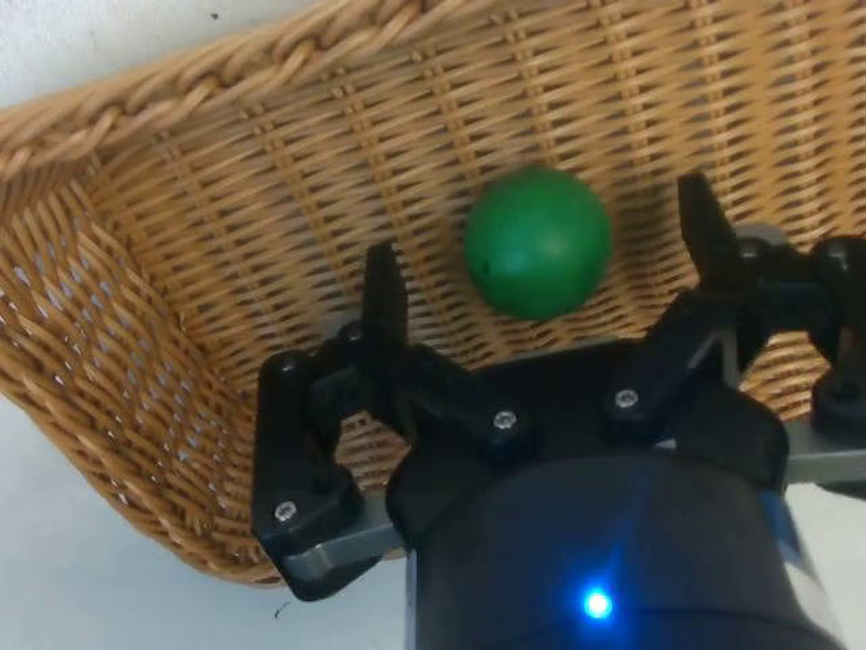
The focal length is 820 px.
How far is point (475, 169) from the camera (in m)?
0.257
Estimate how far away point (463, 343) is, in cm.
29.9
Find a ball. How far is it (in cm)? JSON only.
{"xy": [539, 240], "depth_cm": 23.6}
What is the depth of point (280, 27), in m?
0.178
